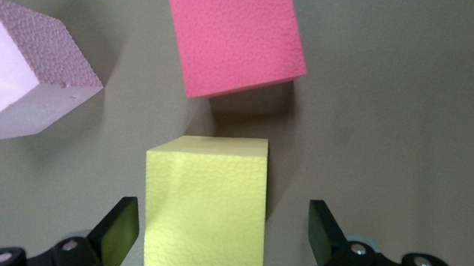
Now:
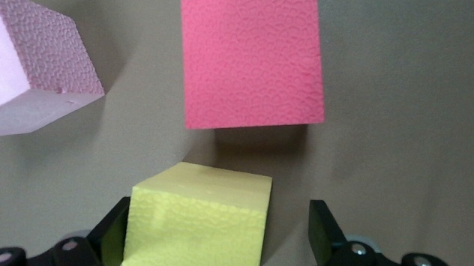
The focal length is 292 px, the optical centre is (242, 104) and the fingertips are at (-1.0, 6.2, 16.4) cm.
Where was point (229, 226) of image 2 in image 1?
[236, 173]
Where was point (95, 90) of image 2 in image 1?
[94, 83]
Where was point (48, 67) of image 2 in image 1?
[50, 64]
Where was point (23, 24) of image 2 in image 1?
[21, 27]
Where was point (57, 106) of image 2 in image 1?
[61, 102]
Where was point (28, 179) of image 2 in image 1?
[41, 177]
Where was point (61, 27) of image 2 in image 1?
[53, 28]
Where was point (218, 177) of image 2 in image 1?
[220, 141]
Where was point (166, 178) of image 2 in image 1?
[173, 145]
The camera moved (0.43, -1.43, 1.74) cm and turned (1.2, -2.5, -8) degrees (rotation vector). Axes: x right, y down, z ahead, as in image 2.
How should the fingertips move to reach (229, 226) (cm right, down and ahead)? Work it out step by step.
Same point in image 1: (236, 173)
Lens distortion: small
Corrected for the turn = (236, 173) rotated by (-1.2, 2.5, 8) degrees = (239, 179)
Disparity in y = 179 - 226 = -47 px
Pixels from centre = 179 - 104 = 75 px
Depth = (focal length * move down - pixels from centre * move ahead) / disparity = (292 * (-1.43) - 75 * 1.74) / (-47) = (-417.56 - 130.5) / (-47) = -548.06 / (-47) = 11.7 cm
Right of the camera = (x - centre x) * depth / focal length = (229 - 242) * 11.7 / 292 = -0.5 cm
Down from the camera = (y - centre y) * depth / focal length = (226 - 104) * 11.7 / 292 = 4.9 cm
Offset = (right, down, depth) - fingertips = (-0.5, 4.9, 11.7) - (-1.0, 6.2, 16.4) = (0.5, -1.3, -4.7) cm
Between the fingers? maybe
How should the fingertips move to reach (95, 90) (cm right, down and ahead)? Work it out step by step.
Same point in image 1: (94, 83)
Lens distortion: small
Corrected for the turn = (94, 83) rotated by (-1.2, 2.5, 8) degrees = (114, 70)
Disparity in y = 70 - 90 = -20 px
Pixels from centre = 70 - 104 = -34 px
Depth = (focal length * move down - pixels from centre * move ahead) / disparity = (292 * (-1.43) - (-34) * 1.74) / (-20) = (-417.56 - (-59.16)) / (-20) = -358.4 / (-20) = 17.9 cm
Right of the camera = (x - centre x) * depth / focal length = (95 - 242) * 17.9 / 292 = -9.0 cm
Down from the camera = (y - centre y) * depth / focal length = (90 - 104) * 17.9 / 292 = -0.9 cm
Offset = (right, down, depth) - fingertips = (-9.0, -0.9, 17.9) - (-1.0, 6.2, 16.4) = (-8.0, -7.1, 1.5) cm
Between the fingers? no
